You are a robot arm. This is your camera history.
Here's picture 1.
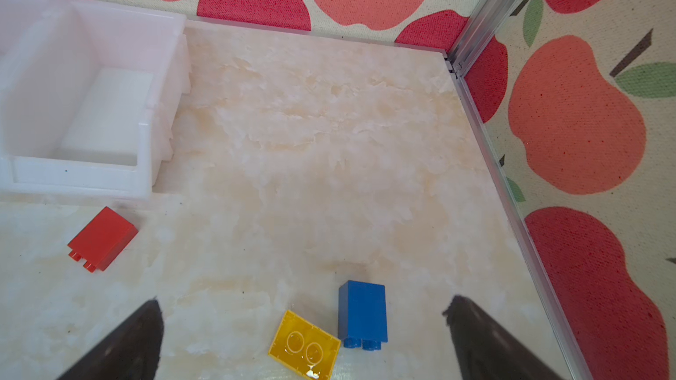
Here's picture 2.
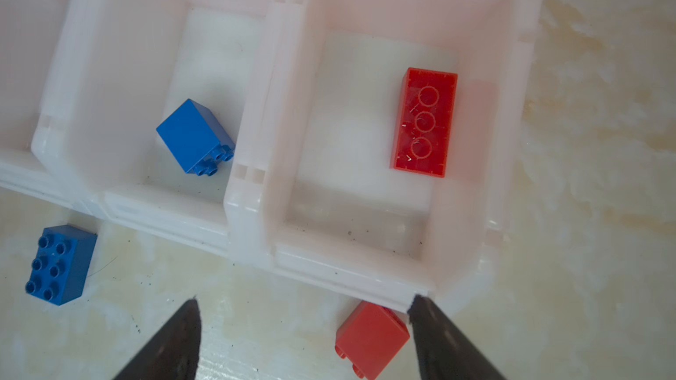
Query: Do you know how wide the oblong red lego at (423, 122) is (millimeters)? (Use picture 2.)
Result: 33 millimeters.
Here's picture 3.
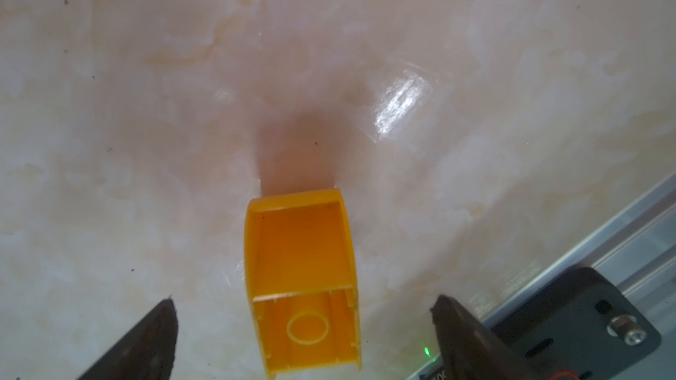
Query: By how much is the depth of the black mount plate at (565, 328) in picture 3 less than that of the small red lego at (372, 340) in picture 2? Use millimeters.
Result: 47 millimeters.
